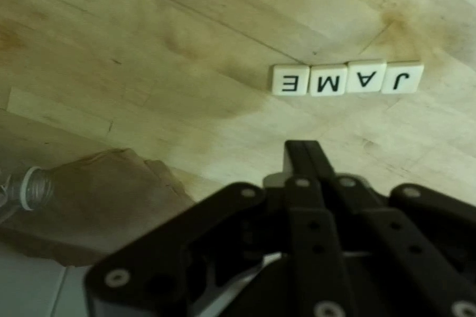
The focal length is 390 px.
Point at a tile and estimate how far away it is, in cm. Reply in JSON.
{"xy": [366, 70], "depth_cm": 19.5}
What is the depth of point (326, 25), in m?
0.181
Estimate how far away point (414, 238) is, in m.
0.092
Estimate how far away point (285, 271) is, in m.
0.089
